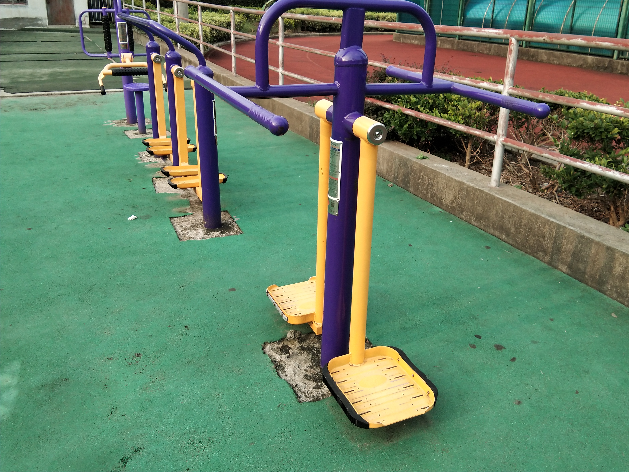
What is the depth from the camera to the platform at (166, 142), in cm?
544.8
